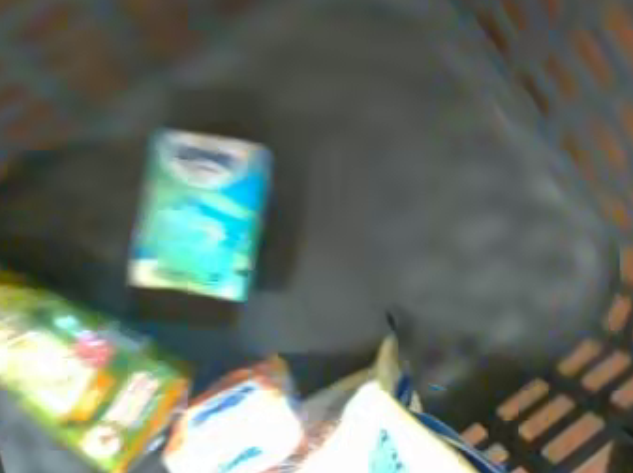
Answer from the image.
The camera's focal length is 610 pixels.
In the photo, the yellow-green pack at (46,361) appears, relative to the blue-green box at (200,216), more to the left.
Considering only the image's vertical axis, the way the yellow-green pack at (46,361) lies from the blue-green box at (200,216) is down.
